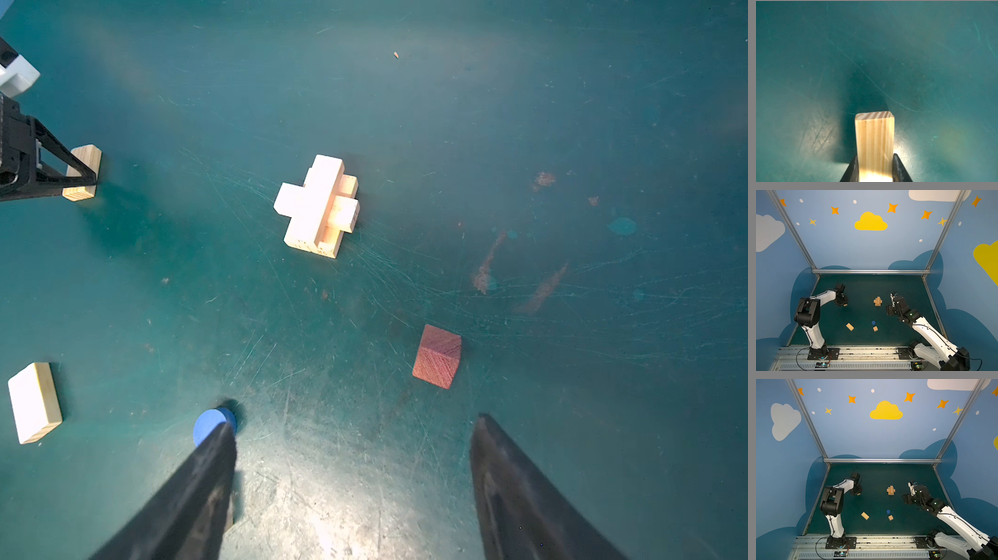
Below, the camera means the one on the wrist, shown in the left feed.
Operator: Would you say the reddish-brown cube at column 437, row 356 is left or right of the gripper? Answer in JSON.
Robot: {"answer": "right"}
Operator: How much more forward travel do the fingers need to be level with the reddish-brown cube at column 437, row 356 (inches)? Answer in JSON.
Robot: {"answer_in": 4.6}
